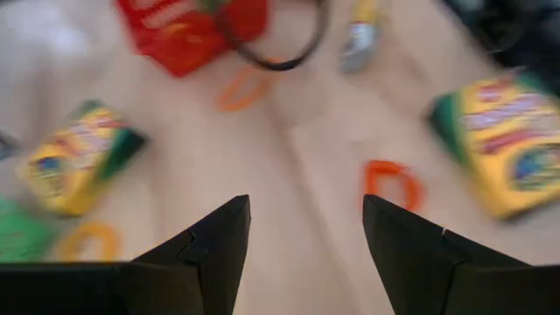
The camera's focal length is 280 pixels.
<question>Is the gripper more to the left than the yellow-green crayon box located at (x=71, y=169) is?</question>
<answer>No.</answer>
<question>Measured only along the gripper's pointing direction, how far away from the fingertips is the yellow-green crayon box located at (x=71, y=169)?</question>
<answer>14.1 cm.</answer>
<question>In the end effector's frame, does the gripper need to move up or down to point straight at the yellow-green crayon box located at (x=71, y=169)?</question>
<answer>Down.</answer>
